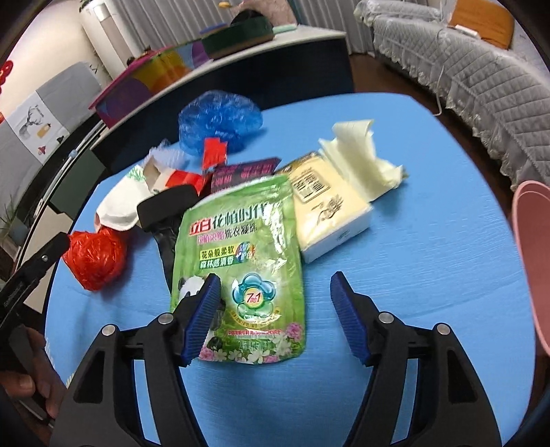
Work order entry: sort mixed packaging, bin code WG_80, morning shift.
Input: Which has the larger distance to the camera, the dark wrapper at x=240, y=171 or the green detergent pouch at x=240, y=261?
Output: The dark wrapper
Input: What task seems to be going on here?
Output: A gripper seems to be reaching for items in a pile of packets and crumpled plastic on a table.
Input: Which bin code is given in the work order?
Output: The bin code given is WG_80.
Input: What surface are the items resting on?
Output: A blue tabletop
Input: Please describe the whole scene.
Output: A pile of packets, wrappers and crumpled plastic sits on a blue table, with a green floral packet at the front. Black gripper fingers reach in from the bottom of the view. Behind the table there is a dark-edged piece of furniture on the left and grey quilted fabric on the right.
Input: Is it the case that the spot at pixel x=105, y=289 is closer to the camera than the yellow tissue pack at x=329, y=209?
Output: No
